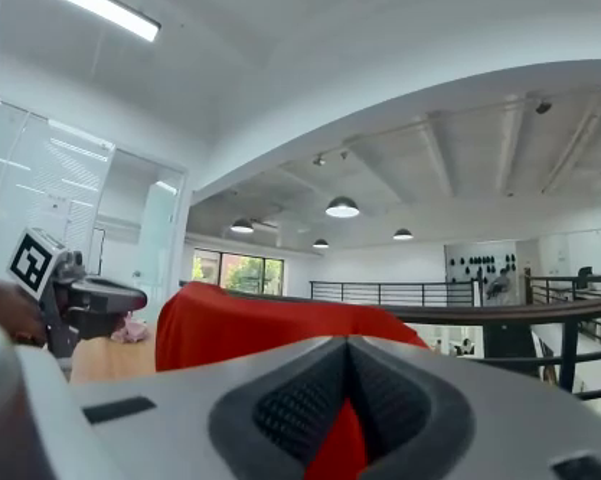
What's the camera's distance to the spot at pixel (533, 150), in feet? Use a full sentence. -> The depth of the spot at pixel (533, 150) is 8.8 ft.
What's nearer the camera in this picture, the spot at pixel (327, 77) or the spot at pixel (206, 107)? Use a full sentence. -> Out of the spot at pixel (327, 77) and the spot at pixel (206, 107), closest to the camera is the spot at pixel (327, 77).
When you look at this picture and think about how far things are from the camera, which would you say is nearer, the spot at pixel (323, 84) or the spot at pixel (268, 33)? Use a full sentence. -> Comparing how far the spot at pixel (323, 84) and the spot at pixel (268, 33) are from the camera, the nearer is the spot at pixel (323, 84).
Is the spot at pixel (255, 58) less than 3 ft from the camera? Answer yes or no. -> no
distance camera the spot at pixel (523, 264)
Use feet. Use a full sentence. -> From the lens, the spot at pixel (523, 264) is about 14.8 ft away.
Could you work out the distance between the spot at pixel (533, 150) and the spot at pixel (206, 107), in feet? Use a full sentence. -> The distance separating the spot at pixel (533, 150) and the spot at pixel (206, 107) is roughly 20.8 ft.
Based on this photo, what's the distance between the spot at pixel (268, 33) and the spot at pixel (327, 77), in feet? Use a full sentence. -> The real-world distance between the spot at pixel (268, 33) and the spot at pixel (327, 77) is approximately 4.4 ft.
